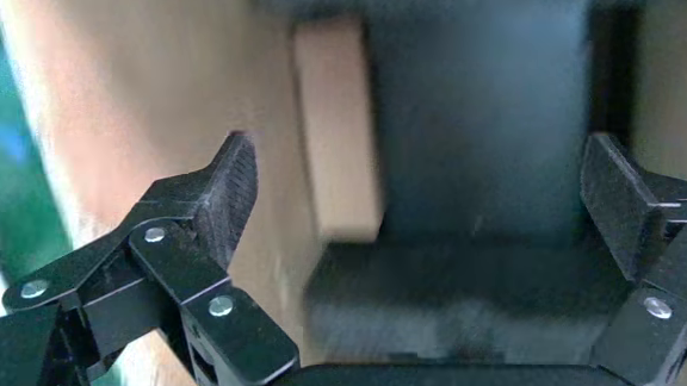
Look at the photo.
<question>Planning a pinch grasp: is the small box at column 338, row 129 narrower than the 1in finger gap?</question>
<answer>No.</answer>
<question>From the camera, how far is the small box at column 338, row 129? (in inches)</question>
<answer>Looks like 16.7in.</answer>
